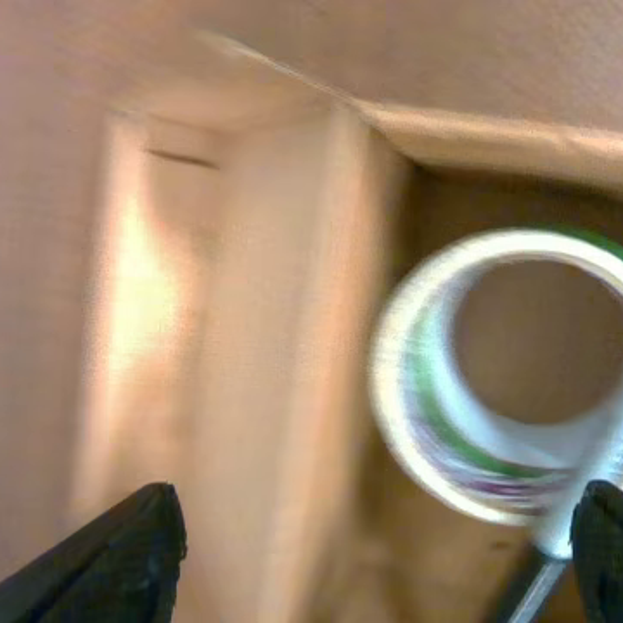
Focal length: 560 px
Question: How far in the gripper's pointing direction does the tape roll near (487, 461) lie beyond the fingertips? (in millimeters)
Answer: Close to 77 mm.

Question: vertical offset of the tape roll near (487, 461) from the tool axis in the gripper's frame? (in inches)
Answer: It's 2.2 in down in the gripper's frame.

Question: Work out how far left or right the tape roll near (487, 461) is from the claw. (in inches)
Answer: I'd say 1.4 in right.

